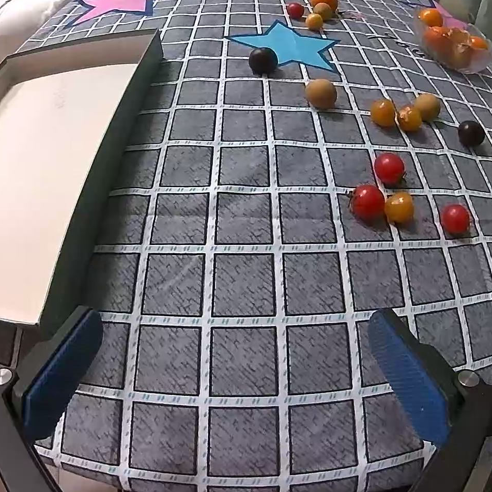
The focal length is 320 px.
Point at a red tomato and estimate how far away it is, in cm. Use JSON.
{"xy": [366, 201], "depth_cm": 18.4}
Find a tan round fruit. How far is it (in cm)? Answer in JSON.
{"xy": [320, 91], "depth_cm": 23.8}
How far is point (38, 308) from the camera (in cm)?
16.2
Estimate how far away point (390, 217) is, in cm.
18.9
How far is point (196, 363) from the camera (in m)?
0.150
